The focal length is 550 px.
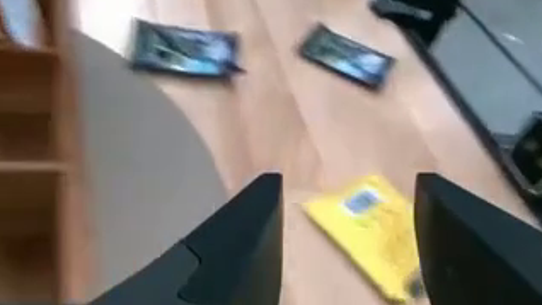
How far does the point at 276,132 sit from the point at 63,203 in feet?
0.56

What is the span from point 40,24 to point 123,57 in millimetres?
81

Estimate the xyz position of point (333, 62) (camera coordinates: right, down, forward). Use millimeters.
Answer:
(50, -73, 438)

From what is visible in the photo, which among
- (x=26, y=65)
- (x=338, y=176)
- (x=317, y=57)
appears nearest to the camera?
(x=26, y=65)

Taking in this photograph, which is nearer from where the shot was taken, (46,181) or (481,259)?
(481,259)

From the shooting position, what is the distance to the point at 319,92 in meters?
0.41

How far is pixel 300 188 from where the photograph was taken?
32.0cm

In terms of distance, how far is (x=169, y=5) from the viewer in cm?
43.3

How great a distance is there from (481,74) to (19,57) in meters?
2.63

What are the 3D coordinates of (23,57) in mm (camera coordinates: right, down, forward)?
(-115, -45, 258)

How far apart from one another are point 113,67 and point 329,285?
0.19 metres

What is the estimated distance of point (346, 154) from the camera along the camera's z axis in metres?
0.36

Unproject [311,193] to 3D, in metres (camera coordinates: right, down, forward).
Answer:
(0.023, 0.023, 0.319)

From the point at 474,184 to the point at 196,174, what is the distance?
19.5cm

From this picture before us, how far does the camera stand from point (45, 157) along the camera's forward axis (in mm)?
267

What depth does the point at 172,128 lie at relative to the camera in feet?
1.06

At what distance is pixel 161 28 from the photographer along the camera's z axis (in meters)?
0.40

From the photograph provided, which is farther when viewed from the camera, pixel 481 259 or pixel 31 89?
pixel 31 89

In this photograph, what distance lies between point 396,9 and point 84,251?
0.45 m

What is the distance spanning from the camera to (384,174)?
1.163 feet

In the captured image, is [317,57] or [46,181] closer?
[46,181]

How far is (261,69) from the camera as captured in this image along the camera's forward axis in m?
0.41

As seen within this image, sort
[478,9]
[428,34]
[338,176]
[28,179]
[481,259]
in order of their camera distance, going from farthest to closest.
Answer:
1. [478,9]
2. [428,34]
3. [338,176]
4. [28,179]
5. [481,259]
